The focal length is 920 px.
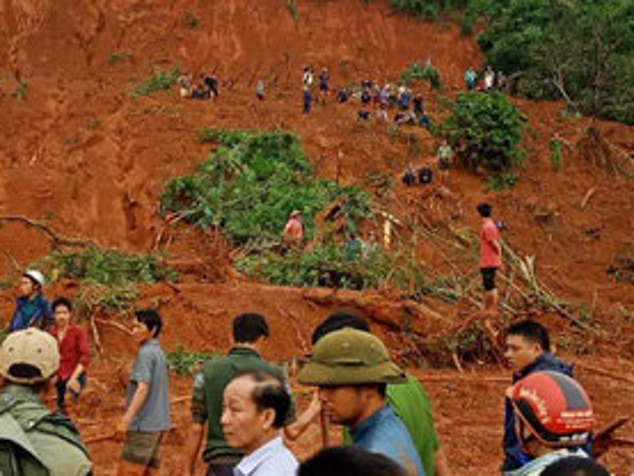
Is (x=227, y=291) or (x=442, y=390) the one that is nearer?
(x=442, y=390)

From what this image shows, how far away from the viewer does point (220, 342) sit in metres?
13.1

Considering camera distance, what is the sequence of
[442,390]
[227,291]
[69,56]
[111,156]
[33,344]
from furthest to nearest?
[69,56] > [111,156] > [227,291] > [442,390] > [33,344]

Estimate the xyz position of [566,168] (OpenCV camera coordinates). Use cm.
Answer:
(727, -208, 2767)

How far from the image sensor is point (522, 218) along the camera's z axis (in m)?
24.3

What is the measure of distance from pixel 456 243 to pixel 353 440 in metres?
17.1

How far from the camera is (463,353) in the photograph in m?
13.2

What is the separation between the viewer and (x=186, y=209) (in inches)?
800

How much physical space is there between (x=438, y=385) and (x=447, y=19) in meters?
32.8

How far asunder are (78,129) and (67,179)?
3003 millimetres

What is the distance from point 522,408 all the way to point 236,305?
10.5 meters

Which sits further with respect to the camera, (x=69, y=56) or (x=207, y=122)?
(x=69, y=56)

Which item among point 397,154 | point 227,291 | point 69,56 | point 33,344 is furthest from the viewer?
point 69,56

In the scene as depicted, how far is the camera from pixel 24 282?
29.4ft

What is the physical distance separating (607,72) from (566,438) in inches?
1228

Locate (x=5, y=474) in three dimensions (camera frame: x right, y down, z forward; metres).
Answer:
(-1.00, 0.76, 2.93)

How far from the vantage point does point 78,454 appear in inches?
122

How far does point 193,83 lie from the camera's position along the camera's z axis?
35289 millimetres

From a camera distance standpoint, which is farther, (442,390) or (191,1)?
(191,1)

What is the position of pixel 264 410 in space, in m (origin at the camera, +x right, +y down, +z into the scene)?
(-0.19, 0.61, 3.29)

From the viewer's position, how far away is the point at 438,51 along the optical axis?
4160 centimetres

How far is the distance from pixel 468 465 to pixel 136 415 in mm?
3910

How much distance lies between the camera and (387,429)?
3.20 metres
